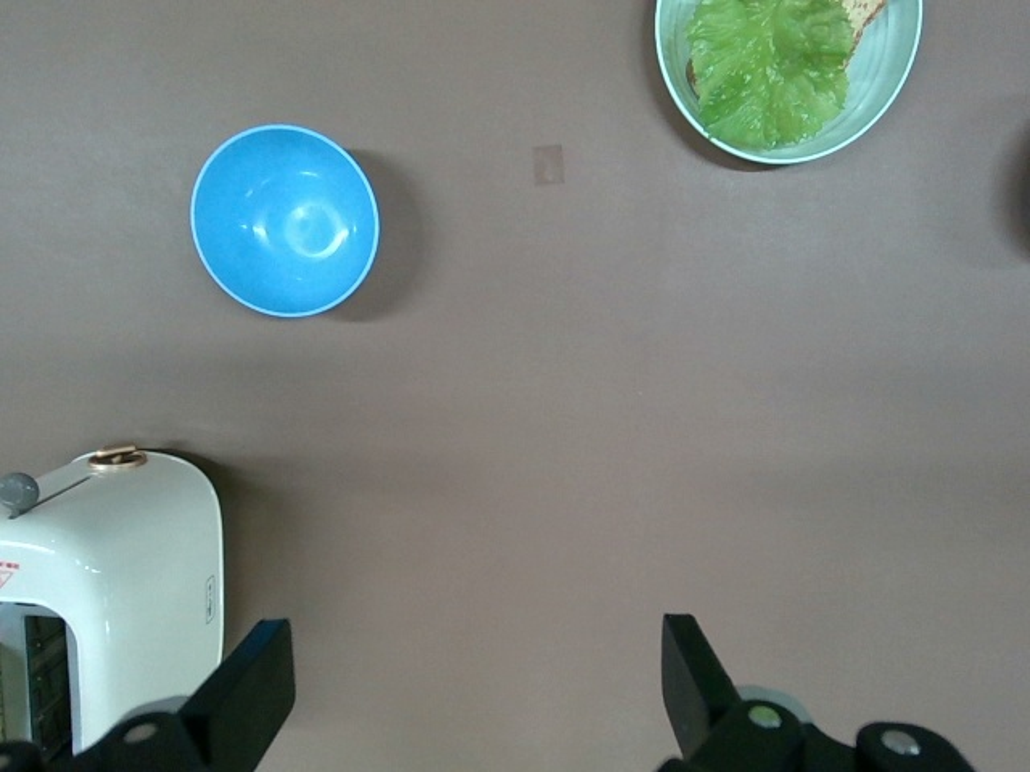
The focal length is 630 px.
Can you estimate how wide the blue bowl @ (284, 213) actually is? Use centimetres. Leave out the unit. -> 13.5
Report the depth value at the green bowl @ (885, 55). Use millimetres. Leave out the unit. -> 473
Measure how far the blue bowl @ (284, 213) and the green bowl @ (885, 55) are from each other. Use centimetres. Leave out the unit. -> 47.9
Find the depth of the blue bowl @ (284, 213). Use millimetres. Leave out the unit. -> 484
